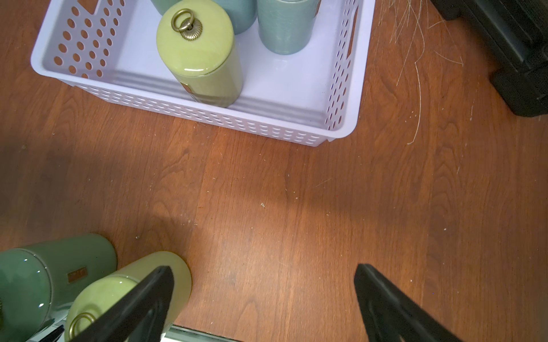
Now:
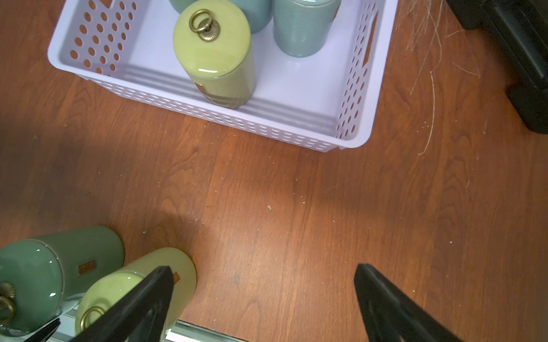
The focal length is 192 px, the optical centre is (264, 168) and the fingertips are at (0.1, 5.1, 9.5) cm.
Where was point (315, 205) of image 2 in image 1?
[308, 200]
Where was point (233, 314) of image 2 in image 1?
[230, 315]
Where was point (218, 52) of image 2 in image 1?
[201, 51]
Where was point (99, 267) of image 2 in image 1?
[90, 274]
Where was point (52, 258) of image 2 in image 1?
[40, 268]
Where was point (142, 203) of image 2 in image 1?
[134, 208]
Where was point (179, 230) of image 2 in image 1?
[173, 233]
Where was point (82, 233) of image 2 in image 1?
[72, 241]
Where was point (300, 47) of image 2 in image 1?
[286, 44]
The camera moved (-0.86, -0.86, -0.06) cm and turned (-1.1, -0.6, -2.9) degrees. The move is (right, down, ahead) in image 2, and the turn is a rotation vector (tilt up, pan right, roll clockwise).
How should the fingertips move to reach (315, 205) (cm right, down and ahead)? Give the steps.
Same point in image 1: (308, 200)
Lens distortion: small
Corrected for the turn = (308, 200) rotated by (1.1, 0.6, 2.9) degrees = (308, 199)
Parallax in x = 308 - 315 = -7 px, too small to triangulate
Estimated depth: about 25.6 cm
Right of the camera: about 6.7 cm
Down from the camera: about 4.7 cm
From the fingertips = (right, down, depth) - fingertips = (6.7, 4.7, 25.6) - (0.1, 5.1, 9.5) = (6.6, -0.4, 16.1) cm
Between the fingers? no
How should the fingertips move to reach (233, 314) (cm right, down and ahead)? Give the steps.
Same point in image 1: (230, 315)
Lens distortion: small
Corrected for the turn = (230, 315) rotated by (1.1, 0.6, 2.9) degrees = (225, 307)
Parallax in x = 225 - 233 = -8 px, too small to triangulate
Estimated depth: about 24.5 cm
Right of the camera: about -4.0 cm
Down from the camera: about 17.5 cm
From the fingertips = (right, down, depth) - fingertips = (-4.0, 17.5, 24.5) - (0.1, 5.1, 9.5) = (-4.1, 12.4, 15.0) cm
Between the fingers? no
